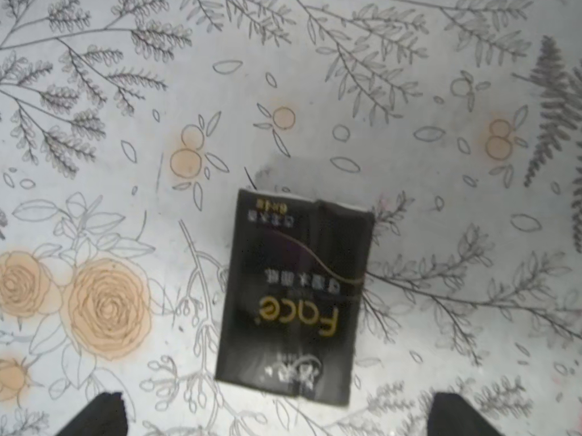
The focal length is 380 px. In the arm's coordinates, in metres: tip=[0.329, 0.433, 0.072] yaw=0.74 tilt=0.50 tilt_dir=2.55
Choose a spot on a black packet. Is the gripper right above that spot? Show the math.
Black packet: pixel (294, 297)
Where the gripper would land: (291, 363)
Gap right in the picture ≈ 0.001 m
Gap up in the picture ≈ 0.021 m
Picture right, in the arm's axes = (cos(yaw), sin(yaw)) = (cos(0.74), sin(0.74)) = (0.738, 0.674)
Picture up, in the arm's axes = (-sin(yaw), cos(yaw)) = (-0.674, 0.738)
Move = gap right × picture right + gap up × picture up = 0.001 × (0.738, 0.674) + 0.021 × (-0.674, 0.738) = (-0.013, 0.016) m
Target = tip + move = (0.329, 0.433) + (-0.013, 0.016) = (0.316, 0.449) m
Distance to move = √((-0.013)² + 0.016²) = 0.021 m
Lined up (within 0.02 m)? 0.021 ≥ 0.02, so no
